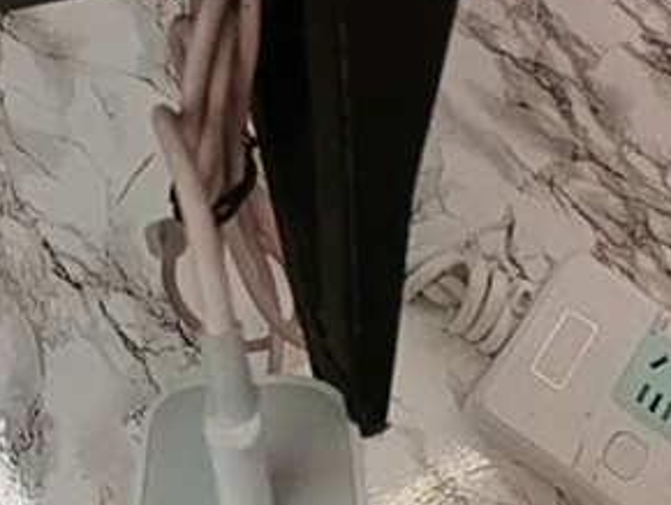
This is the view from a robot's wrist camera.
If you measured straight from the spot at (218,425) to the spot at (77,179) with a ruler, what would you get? Around 0.296 meters
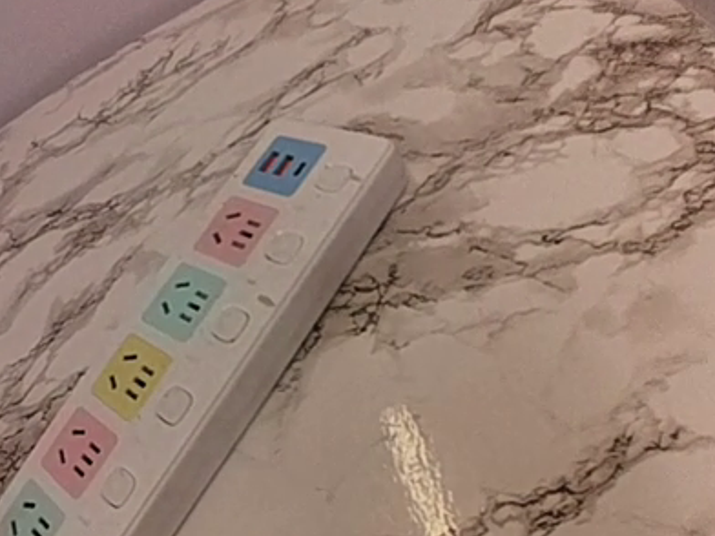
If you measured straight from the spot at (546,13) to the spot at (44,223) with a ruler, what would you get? Around 0.367 meters
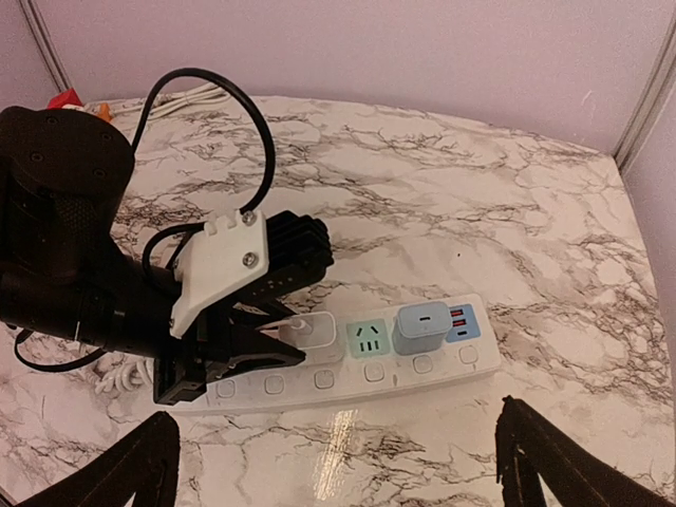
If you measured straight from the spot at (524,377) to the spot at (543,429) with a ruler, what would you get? Around 0.277 meters
